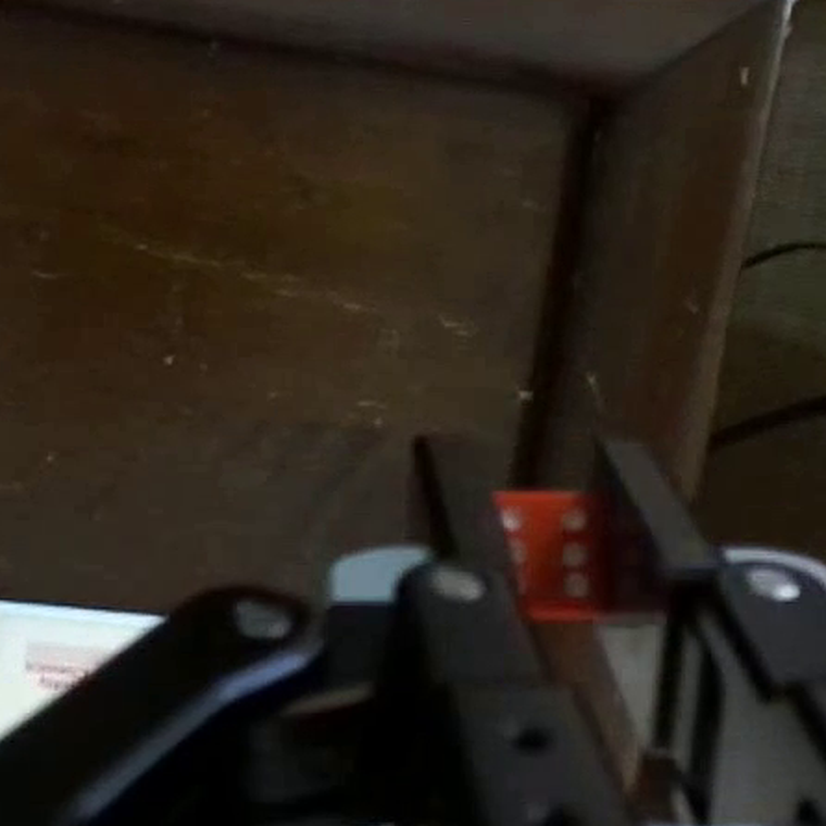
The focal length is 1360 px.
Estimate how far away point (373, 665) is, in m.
0.124
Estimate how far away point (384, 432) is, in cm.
32.7
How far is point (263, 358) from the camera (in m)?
0.319
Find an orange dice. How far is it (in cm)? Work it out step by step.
Pixel: (556, 554)
Opposite edges: (547, 492), (562, 622)
Size in the image = √((562 − 547)² + (622 − 492)²) = 131 px
Physical size ≈ 1.6 cm
Distance = focal length × physical size ÷ size in the image = 1360 × 1.6 ÷ 131 = 16.6 cm
